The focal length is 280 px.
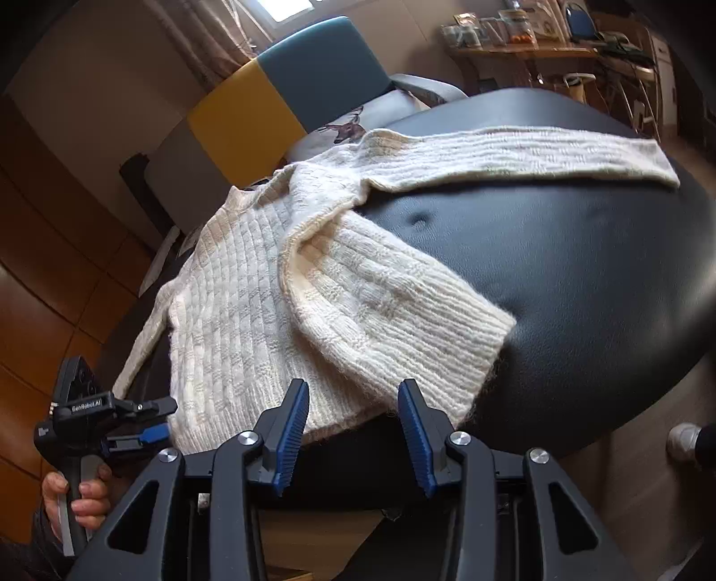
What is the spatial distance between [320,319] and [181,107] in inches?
53.96

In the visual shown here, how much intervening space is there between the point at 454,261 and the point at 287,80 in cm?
101.5

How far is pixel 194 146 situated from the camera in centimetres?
85.0

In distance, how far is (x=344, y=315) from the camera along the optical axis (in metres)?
0.209

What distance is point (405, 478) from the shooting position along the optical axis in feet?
0.487

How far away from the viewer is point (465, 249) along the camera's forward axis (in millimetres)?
214

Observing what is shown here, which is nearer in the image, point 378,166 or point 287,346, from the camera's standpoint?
point 287,346

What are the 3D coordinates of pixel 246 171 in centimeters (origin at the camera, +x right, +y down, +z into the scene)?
(-42.4, -55.9, 95.8)

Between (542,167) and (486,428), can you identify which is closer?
(486,428)

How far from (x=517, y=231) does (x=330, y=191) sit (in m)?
0.211

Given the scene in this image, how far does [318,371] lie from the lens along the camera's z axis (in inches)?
7.90

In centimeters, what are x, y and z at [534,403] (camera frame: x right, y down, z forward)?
(11.0, 5.6, 13.2)

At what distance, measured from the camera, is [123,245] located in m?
1.171

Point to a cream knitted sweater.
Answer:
(251, 286)

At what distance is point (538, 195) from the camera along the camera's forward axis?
0.674 feet

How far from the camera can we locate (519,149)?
241mm

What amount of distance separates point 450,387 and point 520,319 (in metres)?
0.071

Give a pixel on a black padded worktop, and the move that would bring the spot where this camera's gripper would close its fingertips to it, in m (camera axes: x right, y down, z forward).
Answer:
[560, 277], offset (0.154, -0.060, 0.032)

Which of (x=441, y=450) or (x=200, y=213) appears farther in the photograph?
(x=200, y=213)
